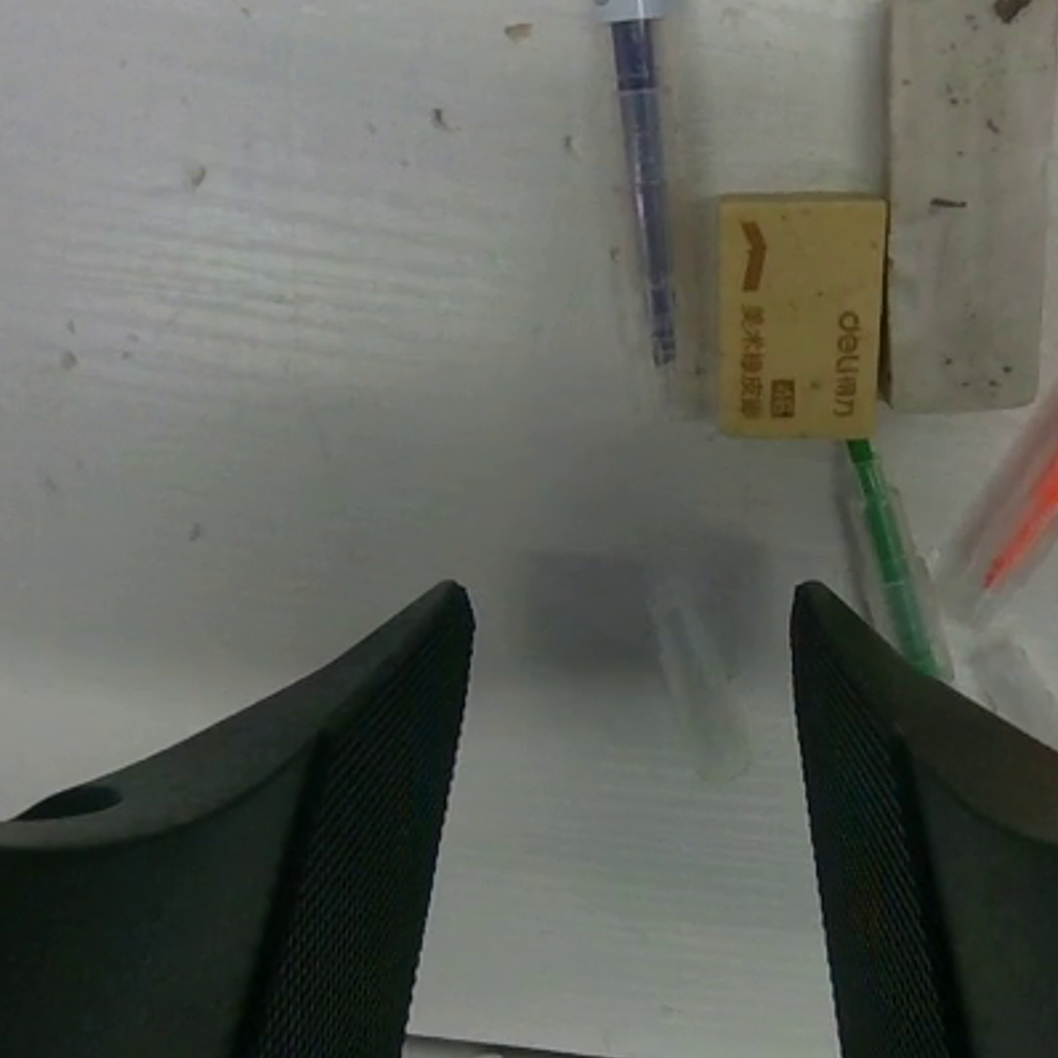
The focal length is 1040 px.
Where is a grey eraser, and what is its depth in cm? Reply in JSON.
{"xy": [968, 198], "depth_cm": 13.2}
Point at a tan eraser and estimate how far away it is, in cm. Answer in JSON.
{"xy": [801, 317], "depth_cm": 13.8}
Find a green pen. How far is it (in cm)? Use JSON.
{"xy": [883, 551], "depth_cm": 16.0}
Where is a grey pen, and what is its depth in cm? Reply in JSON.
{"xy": [636, 112], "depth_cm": 13.7}
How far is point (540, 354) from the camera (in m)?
0.153
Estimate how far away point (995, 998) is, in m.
0.063
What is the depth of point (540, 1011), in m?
0.200
